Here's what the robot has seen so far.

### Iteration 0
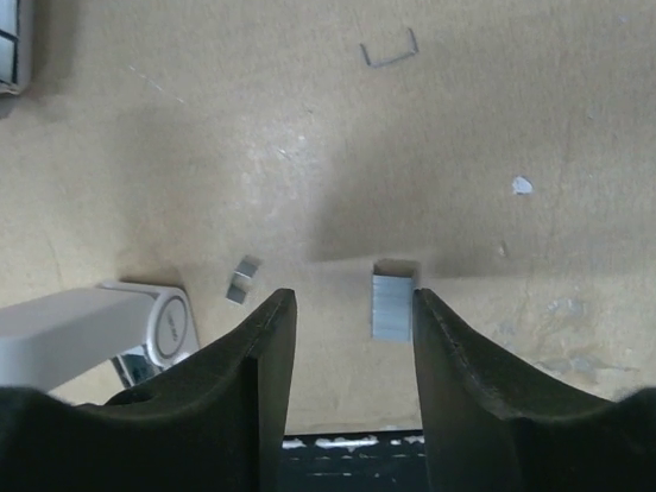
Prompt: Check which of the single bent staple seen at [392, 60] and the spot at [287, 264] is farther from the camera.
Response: spot at [287, 264]

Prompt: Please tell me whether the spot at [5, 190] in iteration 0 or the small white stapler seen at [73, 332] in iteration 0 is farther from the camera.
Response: spot at [5, 190] in iteration 0


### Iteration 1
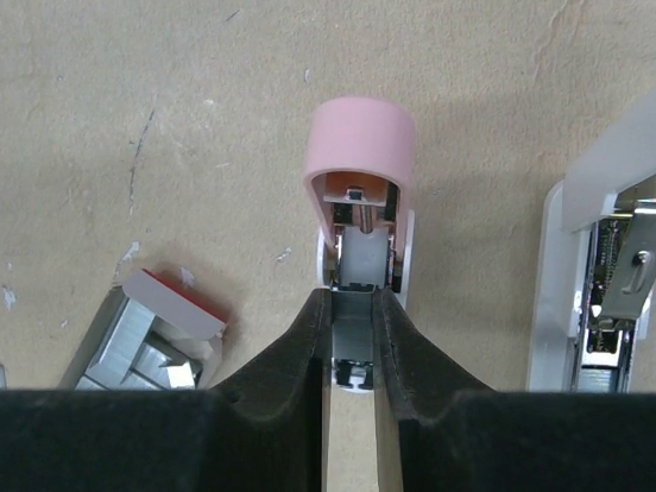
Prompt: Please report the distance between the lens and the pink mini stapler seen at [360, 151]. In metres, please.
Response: 0.096

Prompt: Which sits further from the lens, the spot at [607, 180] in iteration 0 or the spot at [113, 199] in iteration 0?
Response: spot at [113, 199] in iteration 0


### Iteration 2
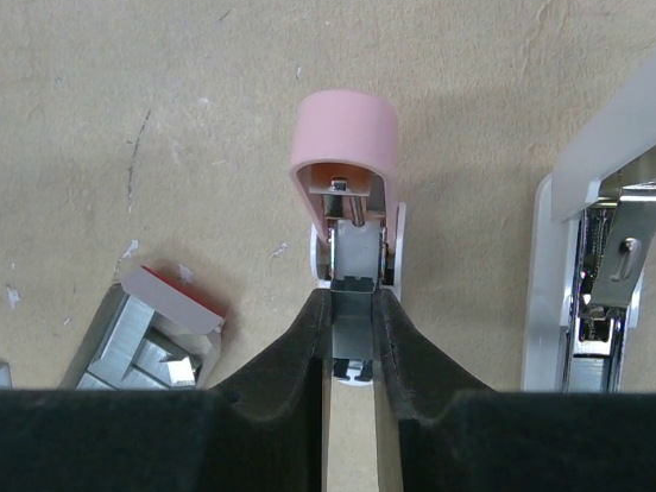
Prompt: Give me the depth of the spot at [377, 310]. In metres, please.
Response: 0.122

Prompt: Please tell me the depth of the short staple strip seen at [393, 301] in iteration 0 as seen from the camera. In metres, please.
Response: 0.163

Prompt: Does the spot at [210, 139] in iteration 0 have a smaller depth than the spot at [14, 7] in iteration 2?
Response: yep

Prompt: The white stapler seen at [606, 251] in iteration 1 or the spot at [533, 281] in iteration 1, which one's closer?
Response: white stapler seen at [606, 251] in iteration 1

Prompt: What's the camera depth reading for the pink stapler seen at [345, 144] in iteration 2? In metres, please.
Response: 0.098

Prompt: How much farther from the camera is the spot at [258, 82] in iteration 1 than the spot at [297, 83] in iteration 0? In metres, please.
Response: 0.030

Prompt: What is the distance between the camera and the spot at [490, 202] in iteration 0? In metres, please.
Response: 0.141

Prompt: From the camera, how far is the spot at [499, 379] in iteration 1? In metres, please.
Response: 0.177

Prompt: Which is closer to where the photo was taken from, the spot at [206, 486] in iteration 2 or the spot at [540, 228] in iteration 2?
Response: spot at [206, 486] in iteration 2

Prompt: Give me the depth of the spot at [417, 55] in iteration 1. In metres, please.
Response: 0.156

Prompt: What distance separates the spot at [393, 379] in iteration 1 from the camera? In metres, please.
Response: 0.082

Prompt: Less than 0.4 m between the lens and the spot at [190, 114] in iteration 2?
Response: yep

